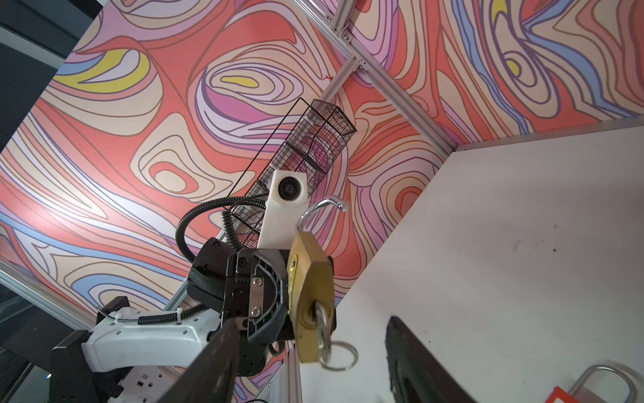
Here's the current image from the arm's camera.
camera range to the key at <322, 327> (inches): 4.5
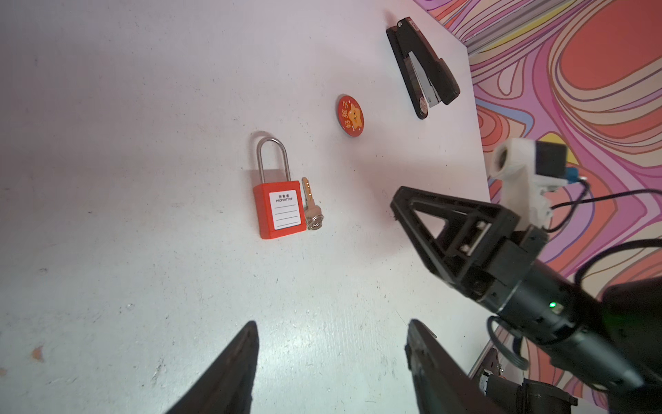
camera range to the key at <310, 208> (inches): 9.7
